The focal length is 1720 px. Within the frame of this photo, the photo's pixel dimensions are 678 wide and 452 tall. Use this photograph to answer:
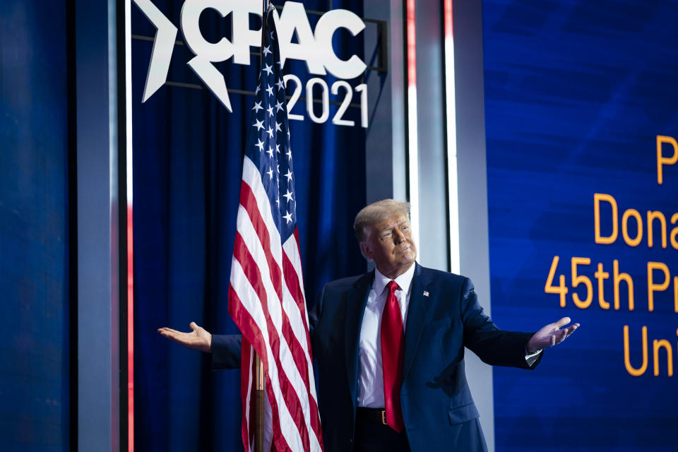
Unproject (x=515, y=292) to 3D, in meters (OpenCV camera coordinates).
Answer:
(0.80, 0.30, 7.73)

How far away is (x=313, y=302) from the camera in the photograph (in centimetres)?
722

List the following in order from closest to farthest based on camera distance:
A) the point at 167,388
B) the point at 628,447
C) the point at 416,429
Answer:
the point at 416,429 → the point at 167,388 → the point at 628,447

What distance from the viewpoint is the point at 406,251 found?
591 cm

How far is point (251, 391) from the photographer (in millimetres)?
5500

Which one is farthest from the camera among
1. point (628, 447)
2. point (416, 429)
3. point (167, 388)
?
point (628, 447)

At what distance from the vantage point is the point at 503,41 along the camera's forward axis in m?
8.02

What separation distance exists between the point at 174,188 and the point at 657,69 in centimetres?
293

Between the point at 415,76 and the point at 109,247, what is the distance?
1.83 m

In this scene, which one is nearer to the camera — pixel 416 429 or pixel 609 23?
pixel 416 429

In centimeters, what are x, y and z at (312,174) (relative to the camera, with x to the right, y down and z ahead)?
(-11, -22, 735)

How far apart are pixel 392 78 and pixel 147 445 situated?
80.3 inches

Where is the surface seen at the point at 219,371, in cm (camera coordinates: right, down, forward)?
(-47, 58, 685)

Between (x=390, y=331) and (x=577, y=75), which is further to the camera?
(x=577, y=75)

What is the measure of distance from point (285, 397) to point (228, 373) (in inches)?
50.9

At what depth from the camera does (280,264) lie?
18.6ft

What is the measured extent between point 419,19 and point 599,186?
1.25 m

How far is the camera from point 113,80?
6.72 metres

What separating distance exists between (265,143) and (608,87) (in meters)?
3.03

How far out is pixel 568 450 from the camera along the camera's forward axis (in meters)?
7.67

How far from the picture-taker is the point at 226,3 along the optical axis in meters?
7.13

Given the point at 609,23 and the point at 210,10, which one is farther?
the point at 609,23

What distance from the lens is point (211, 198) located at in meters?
6.98
